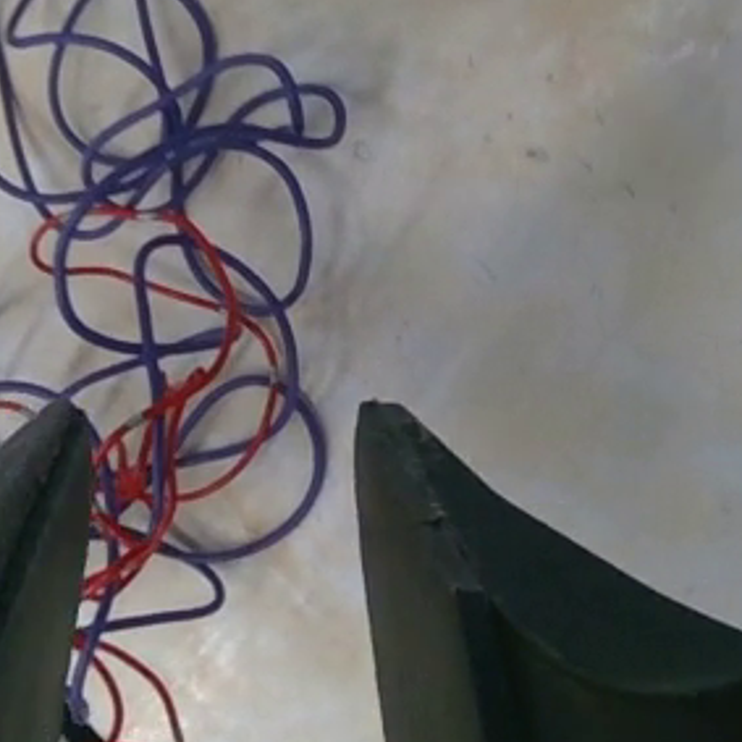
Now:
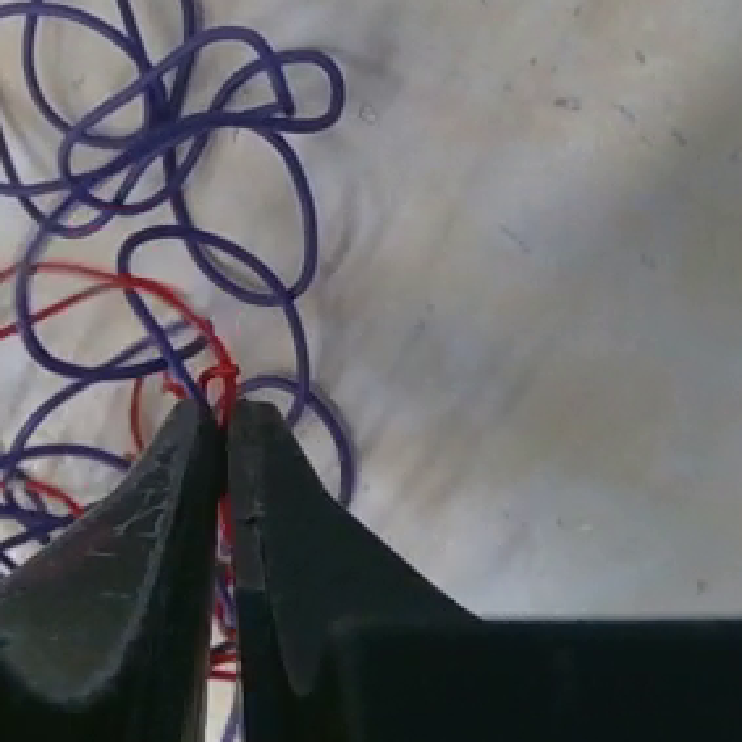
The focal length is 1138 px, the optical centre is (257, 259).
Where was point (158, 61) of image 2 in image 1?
[176, 86]
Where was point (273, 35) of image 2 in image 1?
[291, 65]
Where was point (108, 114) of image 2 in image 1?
[121, 132]
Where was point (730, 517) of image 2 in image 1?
[654, 513]
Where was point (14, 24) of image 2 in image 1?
[43, 52]
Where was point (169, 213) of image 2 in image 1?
[173, 225]
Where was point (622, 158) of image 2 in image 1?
[580, 203]
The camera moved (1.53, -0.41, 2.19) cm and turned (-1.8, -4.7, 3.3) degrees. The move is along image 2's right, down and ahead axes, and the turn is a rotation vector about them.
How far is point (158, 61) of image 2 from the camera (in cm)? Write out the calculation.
In image 1: (176, 86)
Lens distortion: small
Without the rotation = (176, 86) rotated by (1.8, 4.7, -3.3) degrees = (258, 52)
Disparity in x = 258 - 158 = 100 px
Pixels from centre = 258 - 257 = 1 px
Depth = (focal length · move right - pixels from centre · move ahead) / disparity = (1138 · 1.53 - 1 · 2.19) / 100 = (1741.14 - 2.19) / 100 = 1738.95 / 100 = 17.4 cm
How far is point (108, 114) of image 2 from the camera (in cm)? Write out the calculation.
In image 1: (121, 132)
Lens distortion: small
Without the rotation = (121, 132) rotated by (1.8, 4.7, -3.3) degrees = (207, 102)
Disparity in x = 207 - 108 = 99 px
Pixels from centre = 207 - 257 = -50 px
Depth = (focal length · move right - pixels from centre · move ahead) / disparity = (1138 · 1.53 - (-50) · 2.19) / 99 = (1741.14 - (-109.5)) / 99 = 1850.64 / 99 = 18.7 cm
